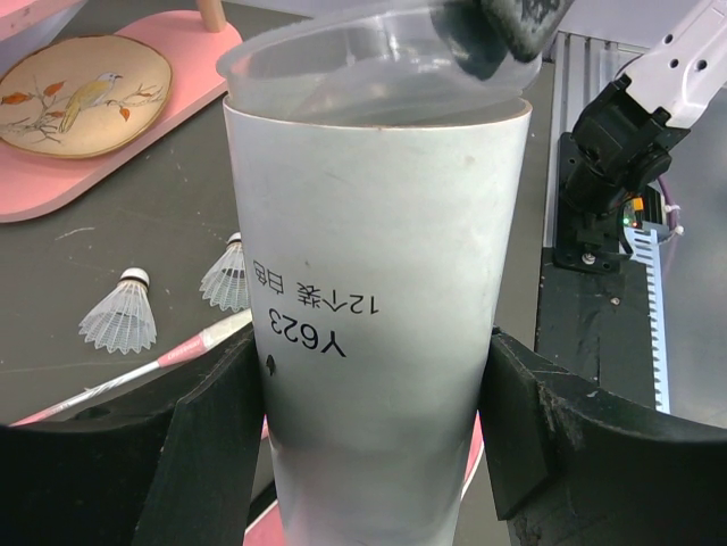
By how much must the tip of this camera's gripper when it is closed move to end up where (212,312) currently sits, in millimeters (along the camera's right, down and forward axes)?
(-158, 19, 295)

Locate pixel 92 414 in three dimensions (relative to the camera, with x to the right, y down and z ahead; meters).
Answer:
(-0.047, 0.024, 0.075)

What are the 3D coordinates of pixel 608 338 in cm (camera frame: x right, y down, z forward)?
(24.1, 6.5, 44.4)

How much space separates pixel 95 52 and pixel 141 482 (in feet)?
2.118

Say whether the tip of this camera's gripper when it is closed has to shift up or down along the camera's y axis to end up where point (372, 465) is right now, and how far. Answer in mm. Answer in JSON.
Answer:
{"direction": "down", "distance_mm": 27}

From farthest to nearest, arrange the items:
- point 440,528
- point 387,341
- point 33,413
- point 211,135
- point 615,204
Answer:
point 211,135, point 615,204, point 33,413, point 440,528, point 387,341

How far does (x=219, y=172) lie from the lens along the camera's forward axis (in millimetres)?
525

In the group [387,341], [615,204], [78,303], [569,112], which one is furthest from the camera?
[569,112]

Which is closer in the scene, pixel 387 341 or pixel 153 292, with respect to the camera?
pixel 387 341

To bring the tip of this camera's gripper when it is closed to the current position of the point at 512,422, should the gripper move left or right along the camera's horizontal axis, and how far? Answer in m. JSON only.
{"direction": "right", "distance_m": 0.032}

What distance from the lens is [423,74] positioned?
0.070 metres

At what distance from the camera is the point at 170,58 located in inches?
22.50

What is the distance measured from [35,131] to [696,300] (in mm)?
747

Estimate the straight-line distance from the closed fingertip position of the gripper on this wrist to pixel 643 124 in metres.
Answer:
0.365

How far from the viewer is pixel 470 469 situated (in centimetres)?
38.0

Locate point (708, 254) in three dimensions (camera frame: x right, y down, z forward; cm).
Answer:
(38.5, -2.2, 49.8)

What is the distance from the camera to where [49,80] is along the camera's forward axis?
525 mm

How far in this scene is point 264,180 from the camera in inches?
3.08

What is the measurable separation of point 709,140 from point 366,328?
2.283 ft

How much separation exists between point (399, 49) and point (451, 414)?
0.080 m

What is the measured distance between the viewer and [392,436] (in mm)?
102

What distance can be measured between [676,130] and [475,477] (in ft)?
1.141

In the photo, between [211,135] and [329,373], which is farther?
[211,135]

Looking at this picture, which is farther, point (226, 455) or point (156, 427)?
point (226, 455)

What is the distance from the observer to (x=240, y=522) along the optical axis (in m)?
0.110

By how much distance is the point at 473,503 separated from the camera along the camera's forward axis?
37.3cm

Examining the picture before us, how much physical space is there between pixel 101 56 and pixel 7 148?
158 mm
